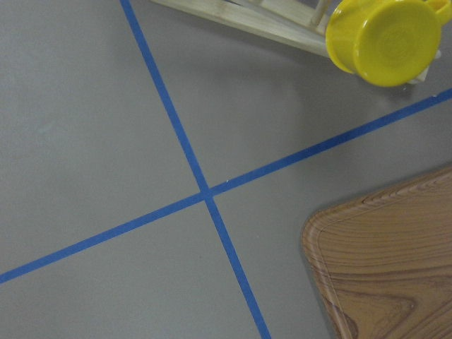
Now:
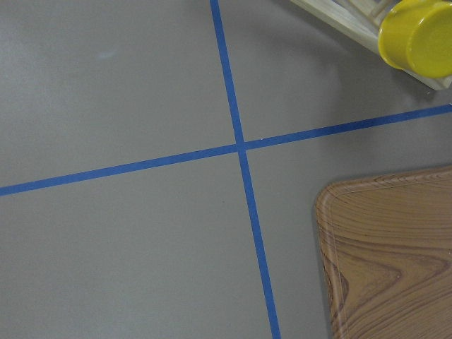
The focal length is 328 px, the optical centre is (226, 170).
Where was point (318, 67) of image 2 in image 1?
[272, 88]
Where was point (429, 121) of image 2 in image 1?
[412, 120]
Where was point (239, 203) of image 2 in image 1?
[218, 256]
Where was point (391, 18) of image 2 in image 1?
[335, 22]
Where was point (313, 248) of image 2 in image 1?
[309, 290]
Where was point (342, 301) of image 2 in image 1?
out of view
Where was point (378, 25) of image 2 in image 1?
[322, 34]
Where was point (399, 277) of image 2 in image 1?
[413, 306]
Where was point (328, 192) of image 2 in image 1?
[311, 226]
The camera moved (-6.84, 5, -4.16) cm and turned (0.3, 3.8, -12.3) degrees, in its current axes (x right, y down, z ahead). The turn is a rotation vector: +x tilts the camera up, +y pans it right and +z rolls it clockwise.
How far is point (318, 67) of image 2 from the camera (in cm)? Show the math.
Match in image 1: (272, 88)
Lens distortion: small
Without the rotation = (272, 88) rotated by (-0.3, -3.8, 12.3) degrees = (266, 100)
Parallax in x = 266 − 318 = -52 px
Pixels from centre = 266 − 226 = 40 px
Depth = (focal length × move right − pixels from centre × move ahead) ÷ parallax = (328 × (-6.84) − 40 × (-4.16)) ÷ (-52) = (-2243.52 − (-166.4)) ÷ (-52) = -2077.12 ÷ (-52) = 39.9 cm
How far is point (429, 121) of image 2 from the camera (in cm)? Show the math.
Match in image 1: (412, 120)
Lens distortion: small
Without the rotation = (412, 120) rotated by (-0.3, -3.8, 12.3) degrees = (390, 161)
Parallax in y = 161 − 121 = 40 px
Pixels from centre = 161 − 170 = -9 px
Depth = (focal length × move down − pixels from centre × move ahead) ÷ parallax = (328 × 5 − (-9) × (-4.16)) ÷ 40 = (1640 − 37.44) ÷ 40 = 1602.56 ÷ 40 = 40.1 cm
